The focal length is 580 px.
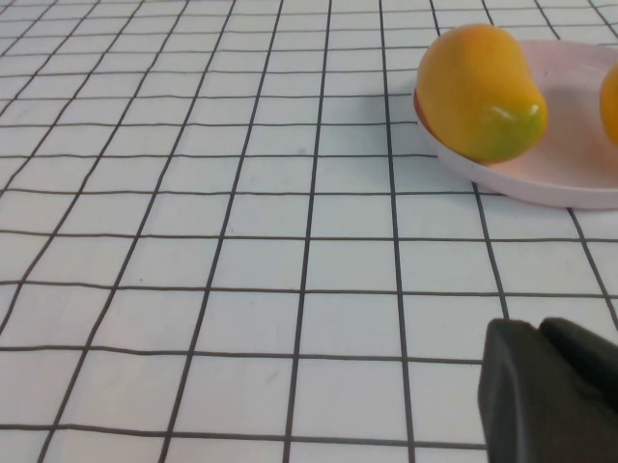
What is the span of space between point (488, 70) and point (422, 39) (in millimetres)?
181

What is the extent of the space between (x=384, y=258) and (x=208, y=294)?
95 millimetres

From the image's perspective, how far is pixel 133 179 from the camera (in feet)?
1.237

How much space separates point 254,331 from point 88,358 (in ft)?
0.255

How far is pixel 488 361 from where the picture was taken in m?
0.108

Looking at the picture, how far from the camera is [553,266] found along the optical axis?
299mm

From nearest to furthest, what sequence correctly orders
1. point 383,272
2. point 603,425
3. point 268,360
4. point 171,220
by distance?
point 603,425
point 268,360
point 383,272
point 171,220

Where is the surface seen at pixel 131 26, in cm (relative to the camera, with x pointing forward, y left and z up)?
(56.5, 16.7, 20.5)

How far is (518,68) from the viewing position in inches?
13.72

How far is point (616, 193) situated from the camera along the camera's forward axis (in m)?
0.320

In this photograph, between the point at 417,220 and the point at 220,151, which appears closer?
the point at 417,220

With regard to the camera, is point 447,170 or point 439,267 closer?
point 439,267

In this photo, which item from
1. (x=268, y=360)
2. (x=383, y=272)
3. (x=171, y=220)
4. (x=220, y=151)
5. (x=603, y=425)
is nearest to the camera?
(x=603, y=425)

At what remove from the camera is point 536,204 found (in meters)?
0.336

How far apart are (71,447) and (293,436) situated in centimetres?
9.1

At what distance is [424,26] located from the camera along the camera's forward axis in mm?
523

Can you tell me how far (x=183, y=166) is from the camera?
386 mm

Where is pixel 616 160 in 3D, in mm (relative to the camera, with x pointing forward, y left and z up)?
(358, -189, 48)

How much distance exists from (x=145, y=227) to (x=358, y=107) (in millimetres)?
182

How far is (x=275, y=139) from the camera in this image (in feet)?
1.321

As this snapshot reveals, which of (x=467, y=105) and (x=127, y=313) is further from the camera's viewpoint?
(x=467, y=105)

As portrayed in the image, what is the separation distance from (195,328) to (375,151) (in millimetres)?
174

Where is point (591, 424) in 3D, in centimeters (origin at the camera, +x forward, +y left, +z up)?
(7.4, -3.6, -2.4)
